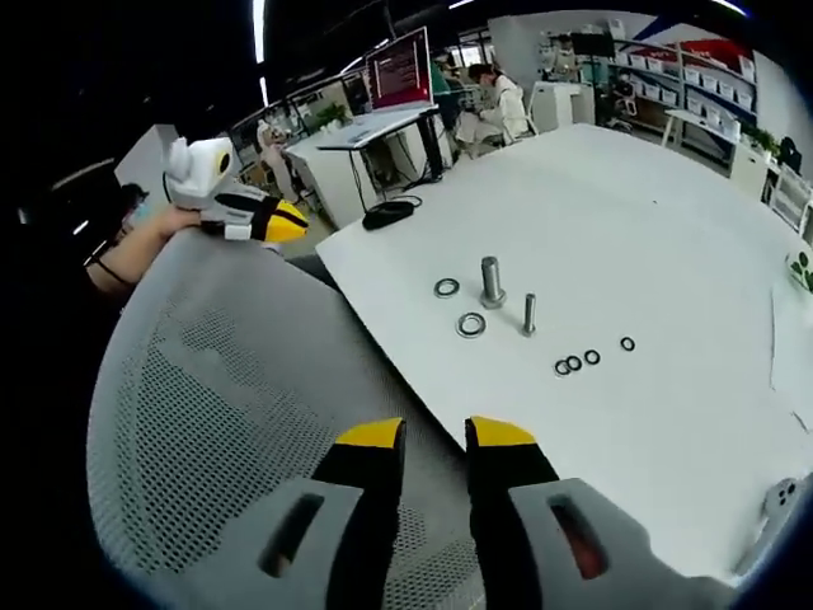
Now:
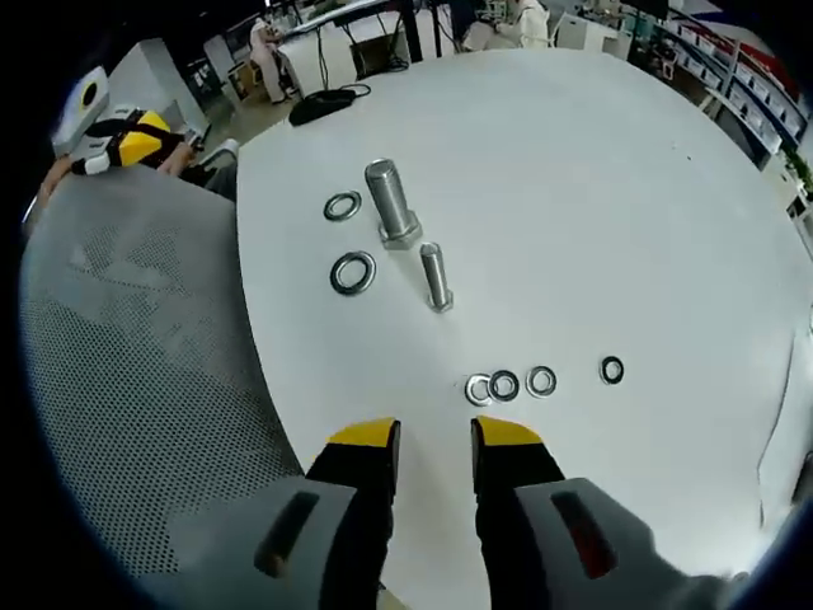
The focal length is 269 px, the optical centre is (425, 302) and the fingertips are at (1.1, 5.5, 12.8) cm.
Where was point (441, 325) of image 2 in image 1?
[532, 342]
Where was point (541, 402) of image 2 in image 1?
[593, 369]
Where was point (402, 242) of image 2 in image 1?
[497, 303]
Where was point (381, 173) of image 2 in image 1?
[489, 264]
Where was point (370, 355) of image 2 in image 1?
[497, 366]
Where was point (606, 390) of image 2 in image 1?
[628, 355]
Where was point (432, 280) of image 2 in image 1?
[528, 315]
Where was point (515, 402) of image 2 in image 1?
[580, 370]
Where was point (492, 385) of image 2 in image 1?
[567, 364]
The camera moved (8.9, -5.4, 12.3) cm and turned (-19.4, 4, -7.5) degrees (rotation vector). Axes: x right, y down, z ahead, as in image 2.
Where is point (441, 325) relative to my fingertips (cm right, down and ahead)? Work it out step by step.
Same point in image 1: (532, 342)
Lens distortion: too large to triangulate
Depth by eye ≈ 16.9 cm
Right of the camera = (x − centre x) × depth / focal length = (441 − 425) × 16.9 / 269 = 1.0 cm
Down from the camera = (y − centre y) × depth / focal length = (325 − 302) × 16.9 / 269 = 1.4 cm
Offset = (right, down, depth) − fingertips = (1.0, 1.4, 16.9) − (1.1, 5.5, 12.8) = (-0.1, -4.1, 4.1) cm
If I closed now, would that point be between the fingertips? no
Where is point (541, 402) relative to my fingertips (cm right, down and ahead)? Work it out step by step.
Same point in image 1: (593, 369)
Lens distortion: too large to triangulate
Depth by eye ≈ 14.1 cm
Right of the camera ≈ 6.9 cm
Down from the camera ≈ 5.9 cm
Offset = (right, down, depth) − fingertips = (6.9, 5.9, 14.1) − (1.1, 5.5, 12.8) = (5.8, 0.4, 1.3) cm
If I closed now, would that point be between the fingertips? no
